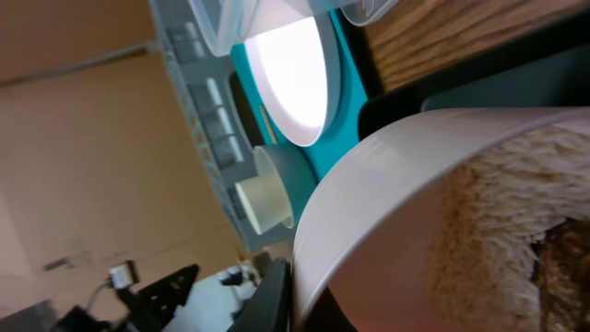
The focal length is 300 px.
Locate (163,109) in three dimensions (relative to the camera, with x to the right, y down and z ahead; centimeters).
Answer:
(-47.7, -20.6, 110.4)

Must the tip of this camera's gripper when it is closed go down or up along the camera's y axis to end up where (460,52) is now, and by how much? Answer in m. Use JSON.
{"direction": "up", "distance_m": 0.092}

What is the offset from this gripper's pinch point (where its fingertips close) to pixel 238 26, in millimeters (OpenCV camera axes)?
(-25, -99, 43)

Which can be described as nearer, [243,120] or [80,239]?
[243,120]

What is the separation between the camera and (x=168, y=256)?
44.16 inches

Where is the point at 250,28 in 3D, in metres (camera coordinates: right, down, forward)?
(-0.020, -0.066, 0.144)

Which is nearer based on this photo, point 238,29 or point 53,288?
point 238,29

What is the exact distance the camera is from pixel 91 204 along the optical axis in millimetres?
1058

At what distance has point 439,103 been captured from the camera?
168mm

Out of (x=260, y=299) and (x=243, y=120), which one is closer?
(x=260, y=299)

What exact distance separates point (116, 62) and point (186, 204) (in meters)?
0.570

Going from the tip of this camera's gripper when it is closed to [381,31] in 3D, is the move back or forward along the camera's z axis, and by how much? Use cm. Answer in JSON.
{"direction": "forward", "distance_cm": 9.9}

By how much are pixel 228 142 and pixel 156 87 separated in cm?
73.5

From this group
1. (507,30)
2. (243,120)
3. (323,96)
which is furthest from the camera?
(243,120)

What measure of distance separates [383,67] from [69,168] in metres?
1.191

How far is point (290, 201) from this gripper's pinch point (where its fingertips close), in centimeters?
26.3

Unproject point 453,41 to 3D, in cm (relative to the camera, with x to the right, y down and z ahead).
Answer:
(8.2, -6.3, 15.1)

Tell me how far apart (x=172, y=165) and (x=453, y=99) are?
109.3 cm

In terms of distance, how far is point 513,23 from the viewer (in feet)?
0.406

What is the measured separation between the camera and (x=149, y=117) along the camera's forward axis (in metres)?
1.095

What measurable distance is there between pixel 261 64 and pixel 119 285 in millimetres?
429

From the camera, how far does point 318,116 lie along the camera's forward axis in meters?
0.298

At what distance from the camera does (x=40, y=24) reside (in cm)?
62.8

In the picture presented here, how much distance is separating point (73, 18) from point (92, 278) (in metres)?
0.881

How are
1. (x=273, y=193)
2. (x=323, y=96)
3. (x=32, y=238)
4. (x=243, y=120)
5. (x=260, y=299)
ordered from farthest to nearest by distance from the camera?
1. (x=32, y=238)
2. (x=243, y=120)
3. (x=273, y=193)
4. (x=323, y=96)
5. (x=260, y=299)

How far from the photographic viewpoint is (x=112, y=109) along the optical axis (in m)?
1.066

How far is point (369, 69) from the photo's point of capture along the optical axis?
0.714 feet
